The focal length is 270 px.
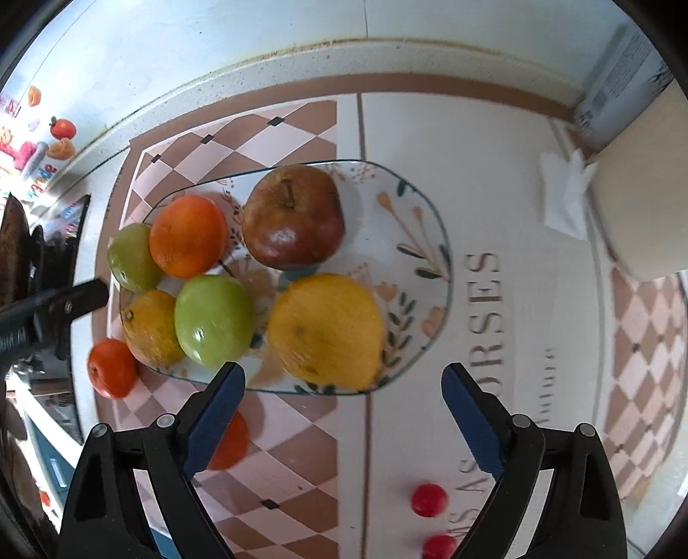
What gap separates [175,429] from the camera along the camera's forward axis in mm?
63

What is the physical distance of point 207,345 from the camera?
0.143 metres

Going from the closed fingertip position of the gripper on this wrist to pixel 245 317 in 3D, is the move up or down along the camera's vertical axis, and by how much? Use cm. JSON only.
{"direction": "up", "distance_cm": 2.1}

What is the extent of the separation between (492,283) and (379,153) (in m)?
0.140

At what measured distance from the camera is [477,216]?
186 mm

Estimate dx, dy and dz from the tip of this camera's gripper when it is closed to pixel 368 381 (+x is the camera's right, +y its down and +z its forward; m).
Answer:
(0.013, 0.012, 0.009)

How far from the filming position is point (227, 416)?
0.290 ft

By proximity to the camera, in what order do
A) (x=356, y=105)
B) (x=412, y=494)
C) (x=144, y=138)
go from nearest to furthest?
(x=412, y=494)
(x=356, y=105)
(x=144, y=138)

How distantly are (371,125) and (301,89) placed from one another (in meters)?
0.098

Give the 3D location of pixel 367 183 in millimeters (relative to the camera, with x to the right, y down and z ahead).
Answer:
(18, -77, 178)

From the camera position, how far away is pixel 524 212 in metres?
0.181

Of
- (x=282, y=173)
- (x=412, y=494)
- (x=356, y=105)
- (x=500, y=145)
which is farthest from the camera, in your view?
(x=356, y=105)

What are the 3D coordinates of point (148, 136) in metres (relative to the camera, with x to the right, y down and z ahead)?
(-0.271, -0.218, 0.249)

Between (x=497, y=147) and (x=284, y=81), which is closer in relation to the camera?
(x=497, y=147)

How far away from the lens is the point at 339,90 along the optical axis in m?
0.218

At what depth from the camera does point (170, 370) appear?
172 mm

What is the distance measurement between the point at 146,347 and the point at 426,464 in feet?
0.731

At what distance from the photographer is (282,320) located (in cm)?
12.6

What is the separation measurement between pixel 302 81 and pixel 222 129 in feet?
0.337

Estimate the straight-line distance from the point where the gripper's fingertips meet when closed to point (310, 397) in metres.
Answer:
0.073

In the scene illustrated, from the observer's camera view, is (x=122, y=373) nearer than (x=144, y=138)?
Yes

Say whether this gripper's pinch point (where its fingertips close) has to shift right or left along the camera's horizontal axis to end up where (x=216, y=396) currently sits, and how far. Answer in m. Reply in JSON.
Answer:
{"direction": "left", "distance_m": 0.046}

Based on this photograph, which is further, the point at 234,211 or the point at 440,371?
the point at 234,211

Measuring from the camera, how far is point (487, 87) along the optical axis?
0.658 feet

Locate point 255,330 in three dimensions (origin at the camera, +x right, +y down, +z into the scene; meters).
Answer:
(-0.064, 0.028, 0.187)

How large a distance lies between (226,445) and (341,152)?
0.245 meters

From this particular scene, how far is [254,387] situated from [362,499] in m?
0.129
